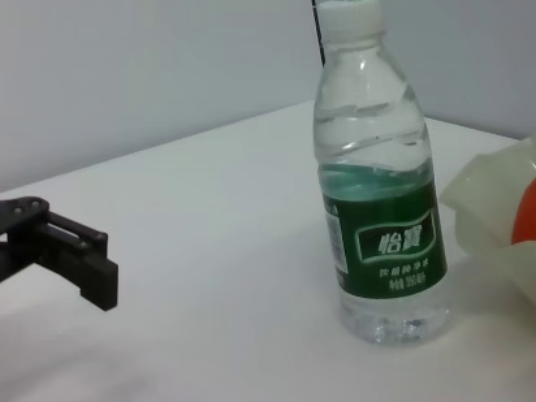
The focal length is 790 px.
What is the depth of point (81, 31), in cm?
82.7
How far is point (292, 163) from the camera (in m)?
0.727
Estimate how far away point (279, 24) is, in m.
0.917
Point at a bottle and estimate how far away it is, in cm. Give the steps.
Position in the image: (381, 220)
Edges: (319, 179), (432, 162)
Span in the image = √((432 - 319)² + (179 - 162)²) = 114 px
Physical span ≈ 5.8 cm
Depth = focal length × physical span / span in the image = 790 × 5.8 / 114 = 40.2 cm
